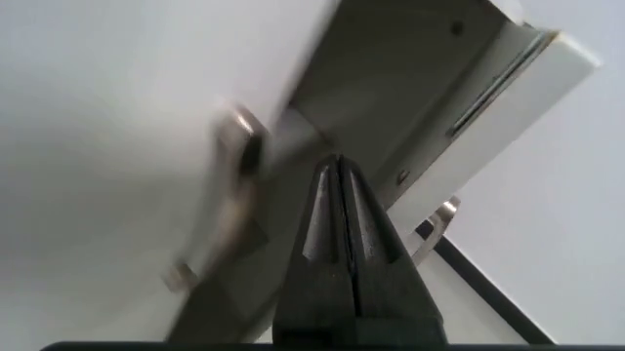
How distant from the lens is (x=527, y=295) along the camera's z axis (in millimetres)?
841

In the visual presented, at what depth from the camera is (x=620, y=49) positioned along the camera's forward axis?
0.501 metres

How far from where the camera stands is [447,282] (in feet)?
2.881

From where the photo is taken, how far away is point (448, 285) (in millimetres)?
877
